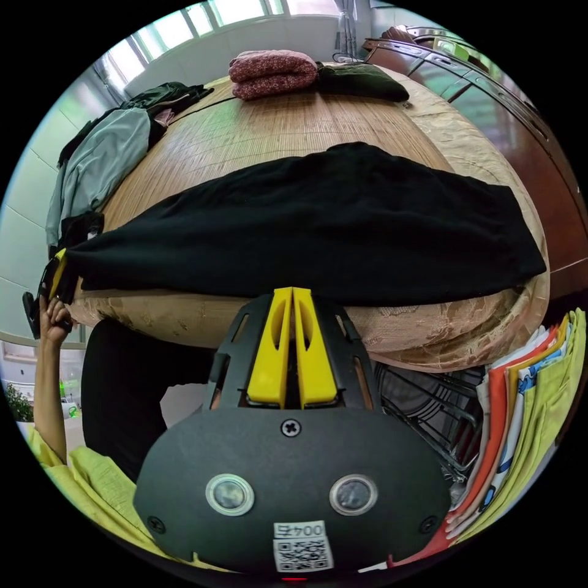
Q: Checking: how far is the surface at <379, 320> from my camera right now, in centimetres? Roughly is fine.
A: Roughly 20 cm from the viewpoint.
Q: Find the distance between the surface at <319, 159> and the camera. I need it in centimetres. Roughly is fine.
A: Its depth is about 22 cm.
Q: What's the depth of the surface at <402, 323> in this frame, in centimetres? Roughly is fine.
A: Its depth is about 20 cm.
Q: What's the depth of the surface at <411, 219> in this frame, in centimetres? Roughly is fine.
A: 19 cm or so.
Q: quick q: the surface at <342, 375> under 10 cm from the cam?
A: yes
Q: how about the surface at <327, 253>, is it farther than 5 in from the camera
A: yes
